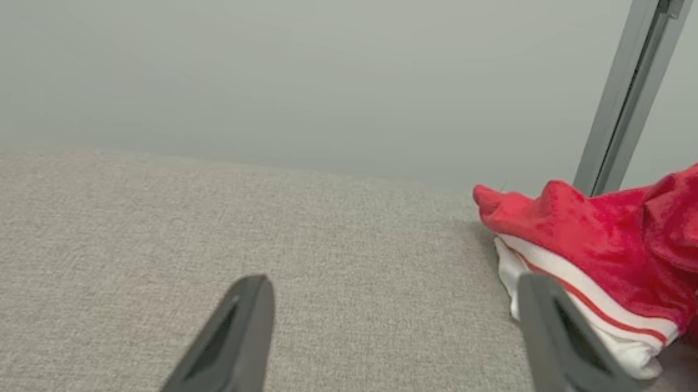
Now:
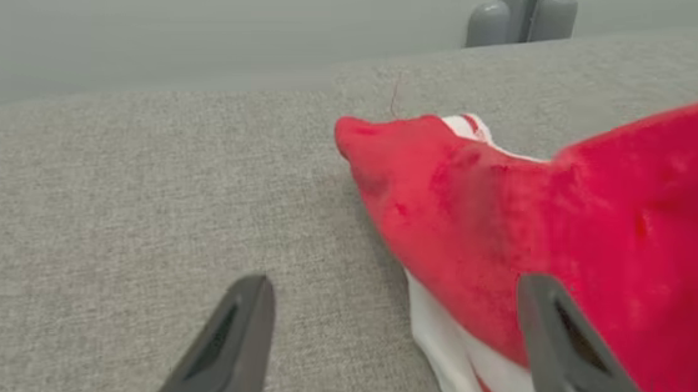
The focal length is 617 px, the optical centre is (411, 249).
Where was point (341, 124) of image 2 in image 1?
[476, 187]
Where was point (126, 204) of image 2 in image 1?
[360, 208]
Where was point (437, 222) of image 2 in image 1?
[522, 218]
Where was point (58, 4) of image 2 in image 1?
[283, 137]
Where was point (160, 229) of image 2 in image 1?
[378, 219]
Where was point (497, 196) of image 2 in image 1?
[551, 203]
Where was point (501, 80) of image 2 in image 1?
hidden
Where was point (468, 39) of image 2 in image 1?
hidden
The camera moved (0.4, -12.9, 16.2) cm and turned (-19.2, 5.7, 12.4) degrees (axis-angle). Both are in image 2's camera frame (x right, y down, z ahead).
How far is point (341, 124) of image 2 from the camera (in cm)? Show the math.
In image 1: (476, 187)
Lens distortion: small
Without the rotation = (476, 187) rotated by (19.2, -5.7, -12.4) degrees = (377, -43)
Disparity in y = -43 - 124 = -167 px
Pixels from centre = -43 - 249 = -292 px
Depth = (focal length · move down - pixels from centre · move ahead) / disparity = (617 · (-12.9) - (-292) · 16.2) / (-167) = (-7959.3 - (-4730.4)) / (-167) = -3228.9 / (-167) = 19.3 cm
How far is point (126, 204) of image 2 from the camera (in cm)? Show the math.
In image 1: (360, 208)
Lens distortion: small
Without the rotation = (360, 208) rotated by (19.2, -5.7, -12.4) degrees = (258, 7)
Disparity in y = 7 - 204 = -197 px
Pixels from centre = 7 - 249 = -242 px
Depth = (focal length · move down - pixels from centre · move ahead) / disparity = (617 · (-12.9) - (-242) · 16.2) / (-197) = (-7959.3 - (-3920.4)) / (-197) = -4038.9 / (-197) = 20.5 cm
